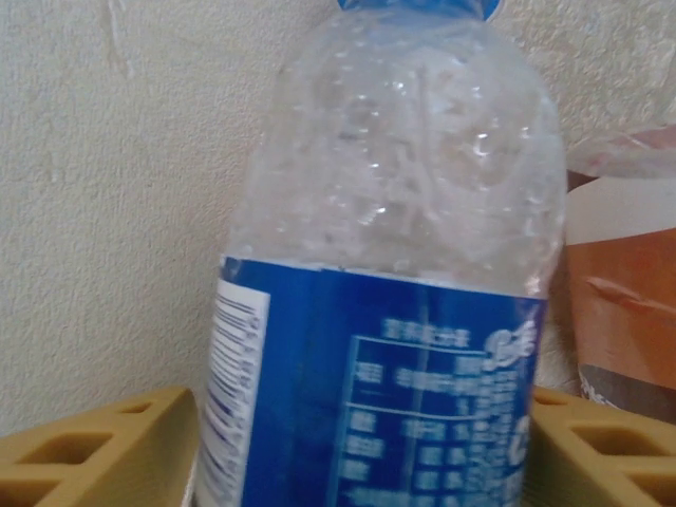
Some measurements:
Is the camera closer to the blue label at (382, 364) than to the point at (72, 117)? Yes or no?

yes

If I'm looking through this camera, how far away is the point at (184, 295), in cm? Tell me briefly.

The distance between the lens and the point at (184, 295) is 9.5 cm.

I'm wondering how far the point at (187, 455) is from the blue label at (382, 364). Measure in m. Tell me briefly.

Between the blue label at (382, 364) and the point at (187, 455), the distance is 0.057 m.

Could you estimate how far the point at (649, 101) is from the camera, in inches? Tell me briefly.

The point at (649, 101) appears at a camera distance of 5.0 in.

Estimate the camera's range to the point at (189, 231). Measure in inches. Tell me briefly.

The camera is separated from the point at (189, 231) by 3.7 in.

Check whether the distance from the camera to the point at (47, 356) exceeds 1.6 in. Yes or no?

yes

